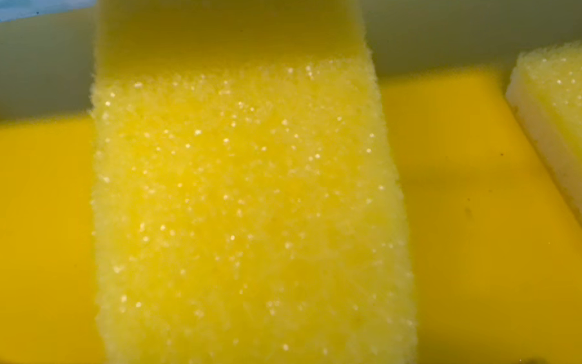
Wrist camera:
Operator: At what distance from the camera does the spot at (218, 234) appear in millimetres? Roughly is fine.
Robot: 90 mm
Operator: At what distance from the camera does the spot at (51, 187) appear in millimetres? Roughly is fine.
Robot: 184 mm
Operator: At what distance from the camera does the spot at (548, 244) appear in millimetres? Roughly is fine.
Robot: 149 mm
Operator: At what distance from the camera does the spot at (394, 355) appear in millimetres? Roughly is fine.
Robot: 88 mm
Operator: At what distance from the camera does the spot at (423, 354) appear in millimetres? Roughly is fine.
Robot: 135 mm
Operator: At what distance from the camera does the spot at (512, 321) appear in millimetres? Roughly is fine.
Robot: 138 mm
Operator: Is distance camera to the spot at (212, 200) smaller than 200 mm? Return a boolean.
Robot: true
